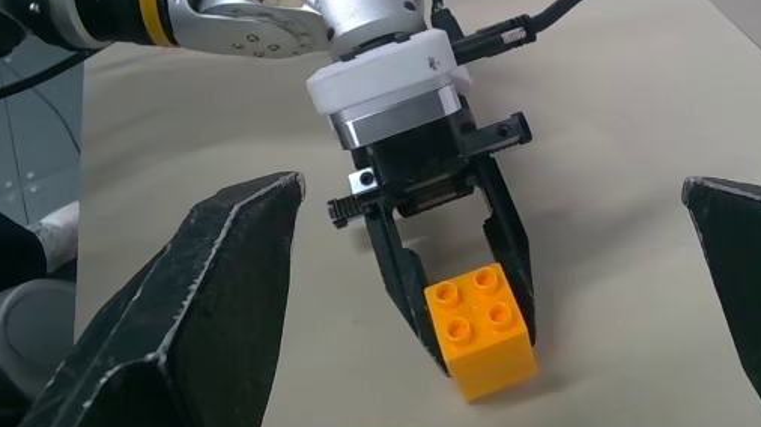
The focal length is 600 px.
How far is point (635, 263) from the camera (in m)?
0.26
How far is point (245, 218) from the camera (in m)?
0.08
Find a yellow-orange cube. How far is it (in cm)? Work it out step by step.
Position in the image: (479, 324)
Edges: (441, 347), (521, 317)
Apparent size = sqrt((521 - 441)^2 + (347 - 317)^2) = 85 px
Real size ≈ 2.9 cm
Depth = focal length * real size / apparent size = 600 * 2.9 / 85 = 20.5 cm
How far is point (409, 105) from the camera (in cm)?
21.9
